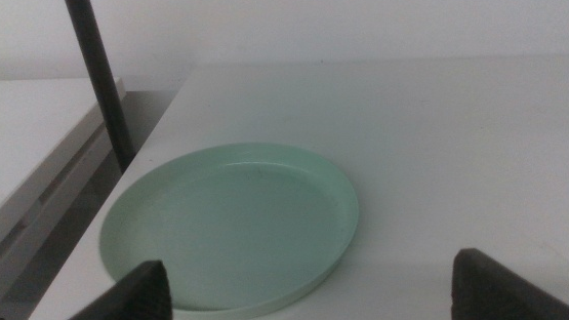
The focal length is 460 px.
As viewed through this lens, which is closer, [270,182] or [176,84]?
[270,182]

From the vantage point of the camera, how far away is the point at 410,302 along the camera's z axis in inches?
11.00

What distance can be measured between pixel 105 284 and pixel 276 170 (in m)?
0.168

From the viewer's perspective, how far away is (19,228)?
1.373 ft

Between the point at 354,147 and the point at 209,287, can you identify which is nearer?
the point at 209,287

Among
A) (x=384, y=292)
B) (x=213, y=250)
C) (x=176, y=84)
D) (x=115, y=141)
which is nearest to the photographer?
(x=384, y=292)

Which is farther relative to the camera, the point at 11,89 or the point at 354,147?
the point at 11,89

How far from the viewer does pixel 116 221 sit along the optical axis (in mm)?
356

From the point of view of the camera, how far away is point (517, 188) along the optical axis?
1.213 ft

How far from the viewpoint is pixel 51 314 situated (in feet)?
0.946

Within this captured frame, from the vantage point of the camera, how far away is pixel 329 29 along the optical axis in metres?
0.592

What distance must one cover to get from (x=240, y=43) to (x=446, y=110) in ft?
0.911

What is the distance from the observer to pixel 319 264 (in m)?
0.310

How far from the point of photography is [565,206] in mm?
345

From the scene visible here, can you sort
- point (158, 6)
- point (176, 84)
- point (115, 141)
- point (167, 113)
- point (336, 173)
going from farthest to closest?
1. point (176, 84)
2. point (158, 6)
3. point (167, 113)
4. point (115, 141)
5. point (336, 173)

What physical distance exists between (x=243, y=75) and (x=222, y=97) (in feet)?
0.235

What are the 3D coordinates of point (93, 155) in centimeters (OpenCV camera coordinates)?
(-21.9, -0.5, 54.3)

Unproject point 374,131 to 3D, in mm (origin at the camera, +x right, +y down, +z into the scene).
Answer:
(91, -29, 467)

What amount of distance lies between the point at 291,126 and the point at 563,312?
1.362 ft

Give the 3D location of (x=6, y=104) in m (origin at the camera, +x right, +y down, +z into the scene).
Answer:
(-0.340, -0.068, 0.584)

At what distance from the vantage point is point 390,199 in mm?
370

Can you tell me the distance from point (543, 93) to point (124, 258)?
46.6 centimetres

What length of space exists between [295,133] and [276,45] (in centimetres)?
18.3
